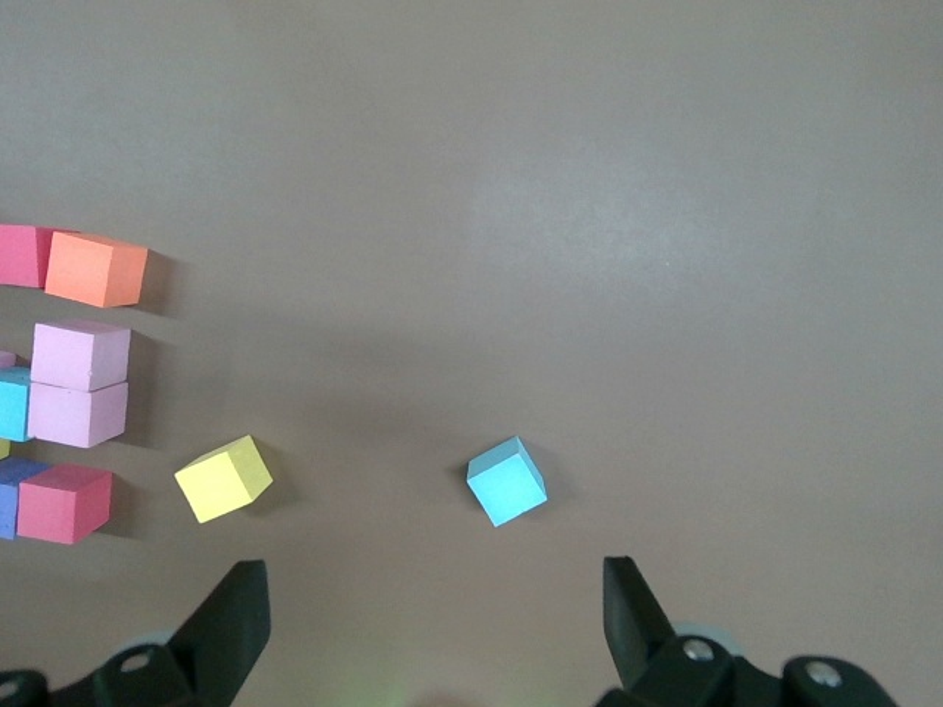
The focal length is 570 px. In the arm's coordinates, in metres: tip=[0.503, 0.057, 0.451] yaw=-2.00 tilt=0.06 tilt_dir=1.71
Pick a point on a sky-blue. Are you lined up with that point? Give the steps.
Sky-blue: at (507, 480)
Going straight down, the gripper lands at: (482, 348)
Offset right in the image ≈ 0.026 m
Offset up in the image ≈ -0.127 m
Image right, in the arm's axes = (cos(yaw), sin(yaw)) = (cos(-2.00), sin(-2.00)) = (-0.416, -0.909)
Image up, in the arm's axes = (-sin(yaw), cos(yaw)) = (0.909, -0.416)
Move = offset right × image right + offset up × image up = 0.026 × (-0.416, -0.909) + (-0.127) × (0.909, -0.416) = (-0.126, 0.029) m
Goal = tip + move = (0.503, 0.057) + (-0.126, 0.029) = (0.377, 0.086) m
Length of the move = √((-0.126)² + 0.029²) = 0.129 m
Lined up (within 0.02 m)? 0.129 ≥ 0.02, so no
